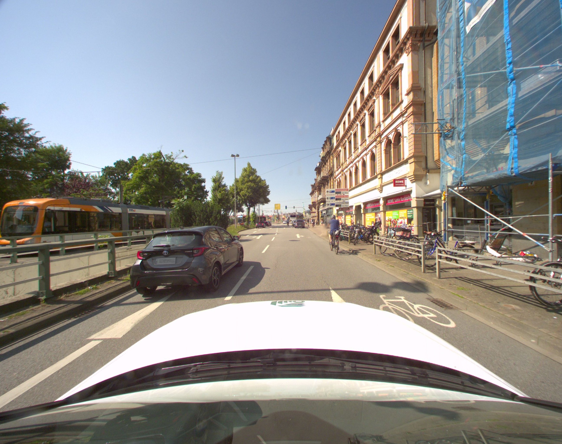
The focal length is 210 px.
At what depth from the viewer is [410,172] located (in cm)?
1321

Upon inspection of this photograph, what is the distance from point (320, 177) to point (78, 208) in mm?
38625

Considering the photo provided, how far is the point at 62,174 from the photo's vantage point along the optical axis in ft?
130

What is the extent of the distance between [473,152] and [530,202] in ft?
8.17

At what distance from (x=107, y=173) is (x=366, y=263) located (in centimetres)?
7347

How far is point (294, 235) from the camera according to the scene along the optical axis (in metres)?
20.4

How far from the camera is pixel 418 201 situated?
42.8 feet

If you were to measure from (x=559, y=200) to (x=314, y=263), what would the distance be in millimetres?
7640

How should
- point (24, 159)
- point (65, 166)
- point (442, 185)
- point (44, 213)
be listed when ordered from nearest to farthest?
point (442, 185) < point (44, 213) < point (24, 159) < point (65, 166)

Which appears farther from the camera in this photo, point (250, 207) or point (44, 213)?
point (250, 207)

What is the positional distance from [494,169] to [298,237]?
13.5 metres

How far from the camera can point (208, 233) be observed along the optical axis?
16.9 feet

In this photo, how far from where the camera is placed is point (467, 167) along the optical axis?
7.27 meters

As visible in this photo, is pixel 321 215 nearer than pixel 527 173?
No

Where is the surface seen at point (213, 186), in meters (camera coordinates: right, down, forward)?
(-7.77, -3.71, 22.83)

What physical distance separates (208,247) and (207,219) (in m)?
12.0

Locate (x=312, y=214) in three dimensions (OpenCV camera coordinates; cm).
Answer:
(911, -195, 7064)

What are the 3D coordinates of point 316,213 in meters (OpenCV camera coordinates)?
(9.06, -2.13, 60.94)

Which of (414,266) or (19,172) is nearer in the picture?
(414,266)

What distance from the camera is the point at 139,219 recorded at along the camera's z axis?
19.0 meters

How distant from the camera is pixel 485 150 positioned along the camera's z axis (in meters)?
6.54

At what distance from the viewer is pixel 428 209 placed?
13.3 m

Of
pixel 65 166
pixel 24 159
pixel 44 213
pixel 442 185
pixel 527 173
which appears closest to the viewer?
pixel 527 173
